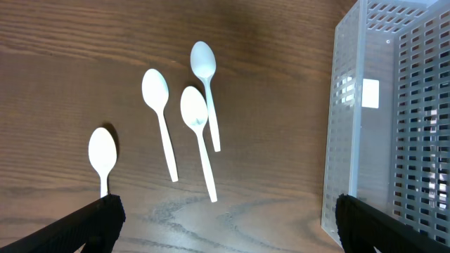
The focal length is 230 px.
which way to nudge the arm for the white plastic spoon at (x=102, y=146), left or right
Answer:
left
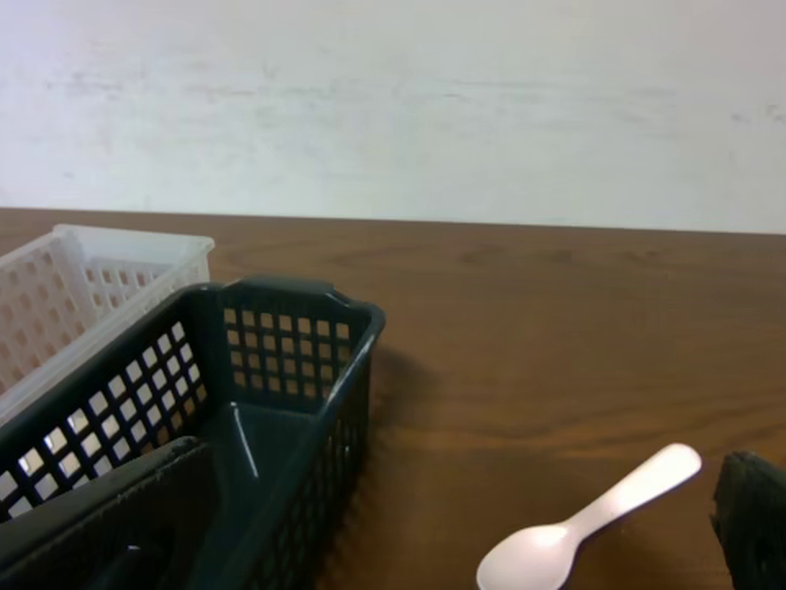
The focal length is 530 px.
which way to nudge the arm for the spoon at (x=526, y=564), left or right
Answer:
right
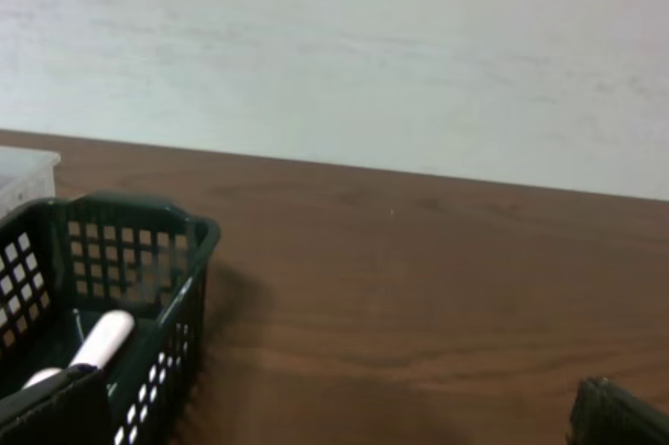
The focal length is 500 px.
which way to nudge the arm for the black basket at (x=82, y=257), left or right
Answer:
left
